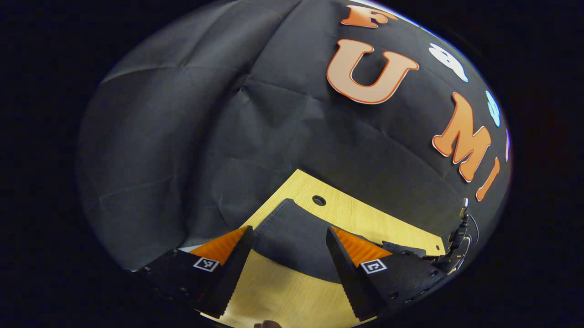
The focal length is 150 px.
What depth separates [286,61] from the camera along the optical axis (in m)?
0.44

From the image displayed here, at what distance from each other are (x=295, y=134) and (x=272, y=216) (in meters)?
0.42

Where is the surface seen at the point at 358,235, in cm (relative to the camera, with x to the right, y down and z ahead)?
(23.0, 26.5, 40.7)

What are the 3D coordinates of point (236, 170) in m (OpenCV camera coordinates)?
(-0.272, 0.019, 0.690)

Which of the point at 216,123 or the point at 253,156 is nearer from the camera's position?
the point at 216,123

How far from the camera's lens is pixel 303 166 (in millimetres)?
684

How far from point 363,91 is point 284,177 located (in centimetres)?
56.4

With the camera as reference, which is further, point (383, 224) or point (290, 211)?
point (383, 224)

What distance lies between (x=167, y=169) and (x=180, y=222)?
0.42m

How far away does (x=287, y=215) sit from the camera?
0.39 meters

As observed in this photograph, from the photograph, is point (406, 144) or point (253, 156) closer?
point (406, 144)

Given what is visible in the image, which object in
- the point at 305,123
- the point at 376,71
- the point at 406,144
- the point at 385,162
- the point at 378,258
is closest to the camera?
the point at 378,258

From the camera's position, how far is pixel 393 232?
47.6 cm

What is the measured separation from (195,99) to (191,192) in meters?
0.51

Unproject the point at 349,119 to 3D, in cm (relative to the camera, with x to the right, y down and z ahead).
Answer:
(22.4, -20.9, 50.5)

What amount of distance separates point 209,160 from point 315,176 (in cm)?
51.7

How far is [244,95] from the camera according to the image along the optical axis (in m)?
0.53

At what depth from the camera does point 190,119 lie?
0.39 meters

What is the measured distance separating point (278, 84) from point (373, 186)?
64.0cm

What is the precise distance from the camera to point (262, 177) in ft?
2.38

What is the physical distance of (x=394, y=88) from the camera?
0.33 metres

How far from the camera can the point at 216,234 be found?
2.519 ft

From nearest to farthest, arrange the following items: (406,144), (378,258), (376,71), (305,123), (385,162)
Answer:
(378,258) < (376,71) < (406,144) < (385,162) < (305,123)
